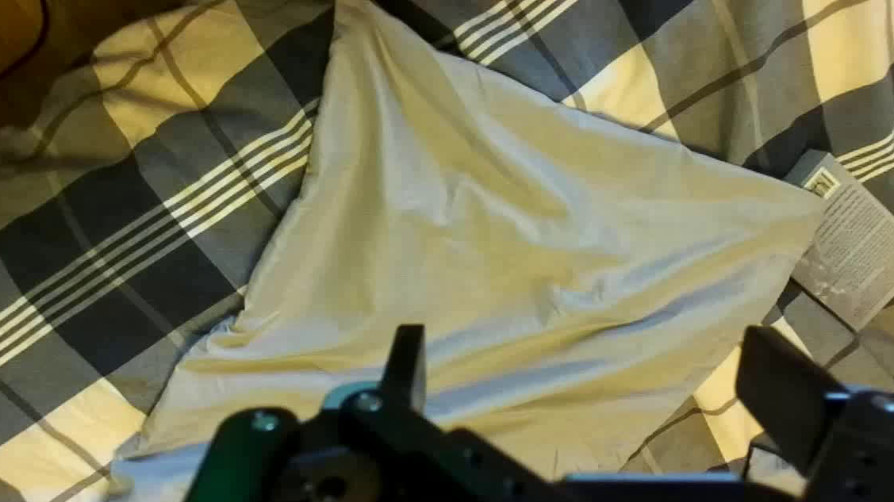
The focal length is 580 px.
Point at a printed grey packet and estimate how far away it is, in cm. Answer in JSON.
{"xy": [861, 245], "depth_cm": 59.5}
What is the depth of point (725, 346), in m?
0.593
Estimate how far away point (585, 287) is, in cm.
56.3
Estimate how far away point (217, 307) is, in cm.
55.0
